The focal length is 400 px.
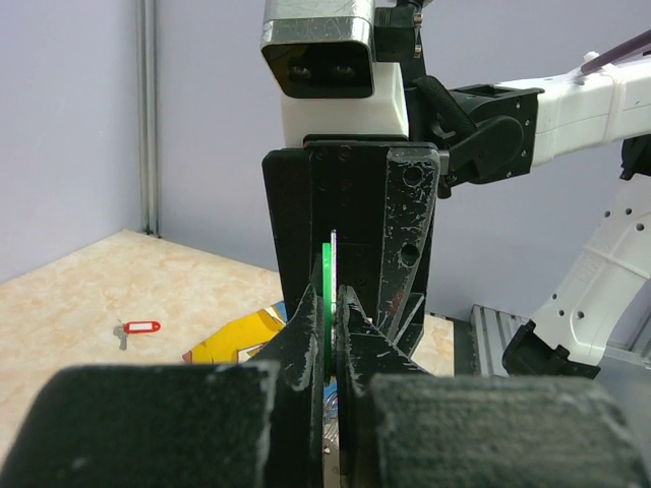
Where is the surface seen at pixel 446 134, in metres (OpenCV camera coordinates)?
(0.069, -0.066, 0.239)

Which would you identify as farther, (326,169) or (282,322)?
(282,322)

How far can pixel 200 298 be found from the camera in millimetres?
665

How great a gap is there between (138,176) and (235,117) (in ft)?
0.86

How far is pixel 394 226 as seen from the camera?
163 mm

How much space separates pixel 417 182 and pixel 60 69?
69.9cm

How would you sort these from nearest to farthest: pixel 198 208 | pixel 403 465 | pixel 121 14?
pixel 403 465 → pixel 121 14 → pixel 198 208

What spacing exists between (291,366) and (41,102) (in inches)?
28.59

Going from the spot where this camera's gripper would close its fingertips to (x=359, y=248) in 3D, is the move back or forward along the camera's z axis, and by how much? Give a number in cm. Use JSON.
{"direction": "forward", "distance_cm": 1.9}

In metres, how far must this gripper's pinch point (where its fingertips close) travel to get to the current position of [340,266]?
0.03

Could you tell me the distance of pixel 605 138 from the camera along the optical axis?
0.980 ft

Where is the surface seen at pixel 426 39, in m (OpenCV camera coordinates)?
(0.156, -0.334, 0.642)

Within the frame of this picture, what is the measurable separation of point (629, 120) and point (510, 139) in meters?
0.13

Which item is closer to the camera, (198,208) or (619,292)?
(619,292)

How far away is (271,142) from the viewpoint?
0.78 metres

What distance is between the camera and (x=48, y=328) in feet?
1.77

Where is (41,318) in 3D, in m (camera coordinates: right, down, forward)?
(-0.410, 0.105, 0.557)

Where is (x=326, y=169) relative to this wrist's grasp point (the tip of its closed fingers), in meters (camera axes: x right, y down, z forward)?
(-0.003, -0.051, 0.019)

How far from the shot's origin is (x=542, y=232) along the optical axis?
0.70 meters

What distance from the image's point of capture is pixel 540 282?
73.5 cm

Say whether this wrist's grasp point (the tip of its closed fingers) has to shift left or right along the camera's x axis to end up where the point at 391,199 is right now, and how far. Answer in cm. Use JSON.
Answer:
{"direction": "right", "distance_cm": 2.4}

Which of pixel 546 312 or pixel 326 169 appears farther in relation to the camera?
pixel 546 312

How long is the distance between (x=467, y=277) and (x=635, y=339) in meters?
0.31

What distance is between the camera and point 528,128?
0.862ft

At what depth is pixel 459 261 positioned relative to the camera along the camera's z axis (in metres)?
0.76

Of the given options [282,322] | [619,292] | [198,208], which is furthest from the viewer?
[198,208]

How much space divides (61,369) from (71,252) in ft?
1.05
